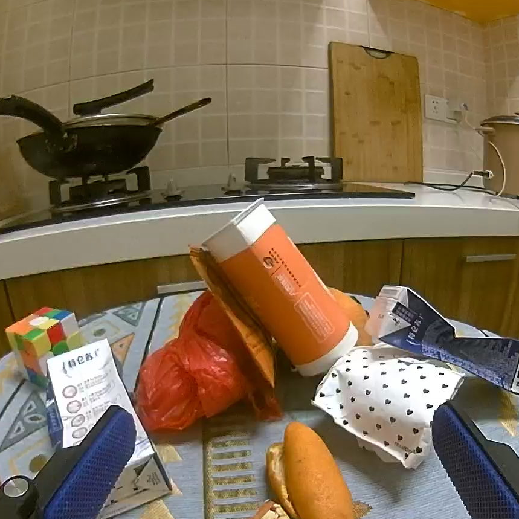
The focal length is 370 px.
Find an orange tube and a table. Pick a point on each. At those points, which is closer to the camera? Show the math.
Orange tube: at (278, 298), depth ≈ 22.7 cm
Table: at (187, 485), depth ≈ 19.9 cm
Compare the depths: 19.9 < 22.7
Closer to the camera: table
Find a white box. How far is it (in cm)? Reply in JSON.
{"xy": [90, 394], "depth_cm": 22.3}
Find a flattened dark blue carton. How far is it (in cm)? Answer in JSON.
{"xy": [460, 343], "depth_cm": 22.9}
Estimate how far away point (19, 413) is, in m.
0.249
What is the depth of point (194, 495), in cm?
19.1
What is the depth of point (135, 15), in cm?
73.7
